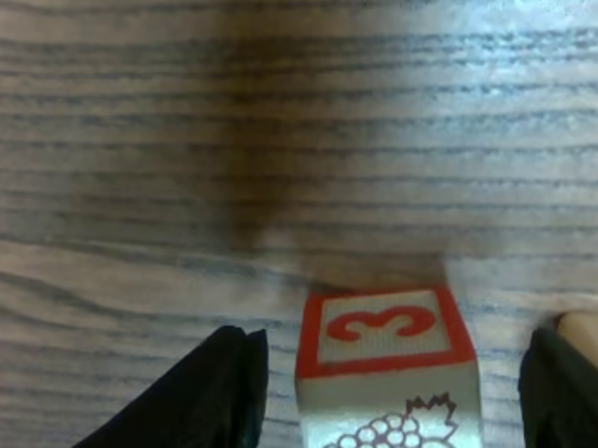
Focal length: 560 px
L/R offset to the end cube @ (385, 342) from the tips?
0.3 centimetres to the right
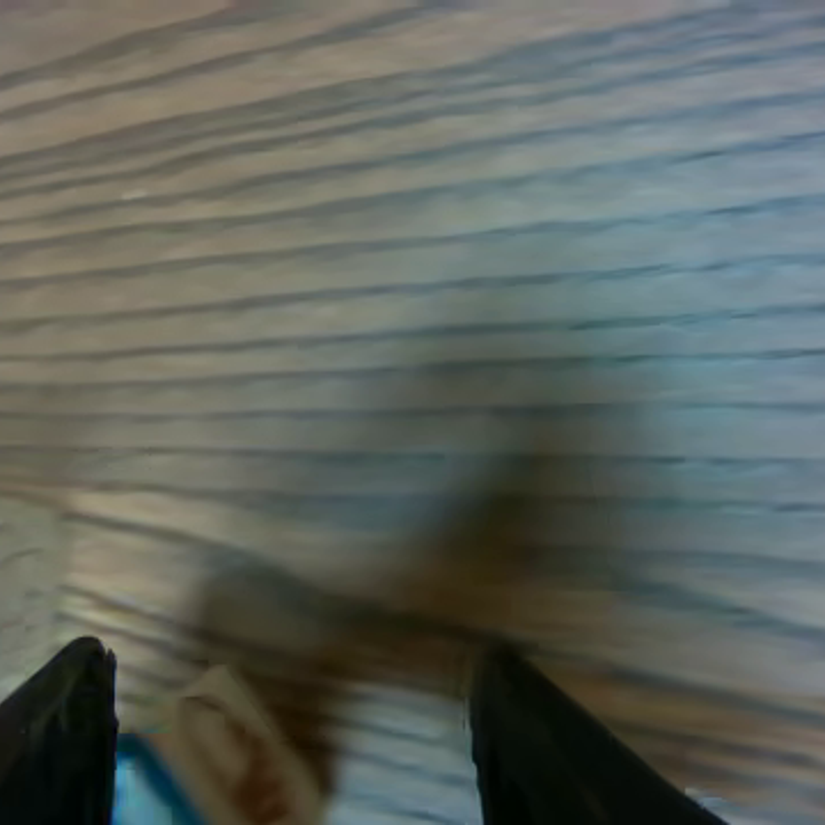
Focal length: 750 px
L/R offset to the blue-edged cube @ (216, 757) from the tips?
1.3 centimetres to the left
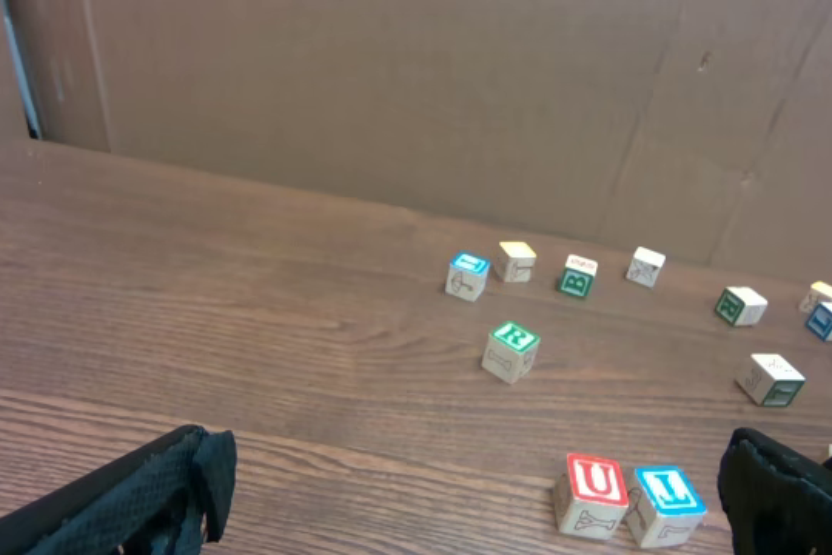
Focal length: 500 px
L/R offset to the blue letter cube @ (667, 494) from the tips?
11.5 centimetres to the right
